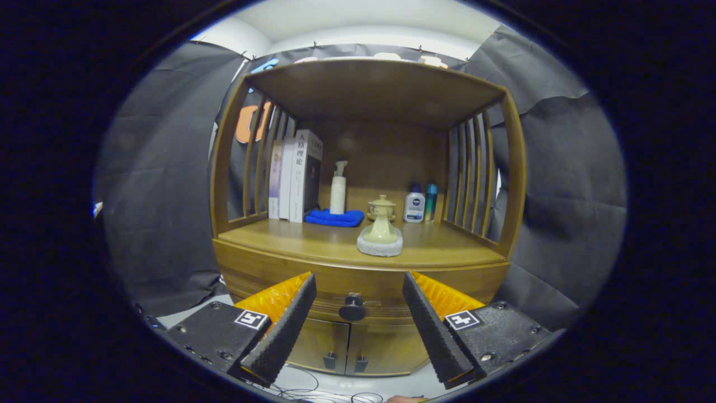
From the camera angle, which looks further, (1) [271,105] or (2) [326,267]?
(1) [271,105]

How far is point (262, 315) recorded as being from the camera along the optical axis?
0.065 m

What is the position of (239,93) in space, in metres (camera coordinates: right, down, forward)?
(-0.255, -0.260, 0.226)

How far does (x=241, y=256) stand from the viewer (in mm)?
243

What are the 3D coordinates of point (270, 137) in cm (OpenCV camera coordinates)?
(-25.5, -20.9, 41.6)

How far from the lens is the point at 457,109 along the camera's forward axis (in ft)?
1.257

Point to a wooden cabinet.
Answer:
[363,224]

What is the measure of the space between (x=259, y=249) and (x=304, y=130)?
1.158ft

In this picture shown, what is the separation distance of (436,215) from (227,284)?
64.7 centimetres

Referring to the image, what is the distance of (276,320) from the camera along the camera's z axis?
7.0 centimetres

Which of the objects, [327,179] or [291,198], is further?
[327,179]

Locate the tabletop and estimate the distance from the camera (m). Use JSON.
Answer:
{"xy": [313, 238], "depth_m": 0.336}

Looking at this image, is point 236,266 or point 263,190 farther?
point 263,190

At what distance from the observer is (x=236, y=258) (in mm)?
244

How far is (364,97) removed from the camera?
390mm

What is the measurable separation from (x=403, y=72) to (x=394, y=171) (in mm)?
380

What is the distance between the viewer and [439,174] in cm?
59.4

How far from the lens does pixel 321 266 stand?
23.7 centimetres

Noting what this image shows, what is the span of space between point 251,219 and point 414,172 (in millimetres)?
524
